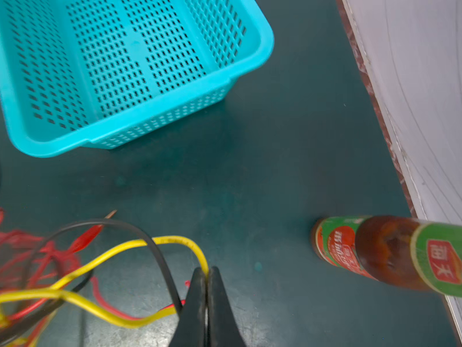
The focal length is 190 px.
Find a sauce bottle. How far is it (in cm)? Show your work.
Position in the image: (411, 253)
Opposite edges: (389, 283), (400, 217)
Span in the image = √((400 − 389)² + (283 − 217)²) = 67 px
Real span ≈ 4.8 cm
Depth = focal length × real span / span in the image = 190 × 4.8 / 67 = 13.6 cm
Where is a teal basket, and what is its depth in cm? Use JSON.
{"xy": [105, 69], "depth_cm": 30.2}
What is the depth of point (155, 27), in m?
0.319
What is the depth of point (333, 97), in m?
0.293
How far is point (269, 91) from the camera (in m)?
0.297
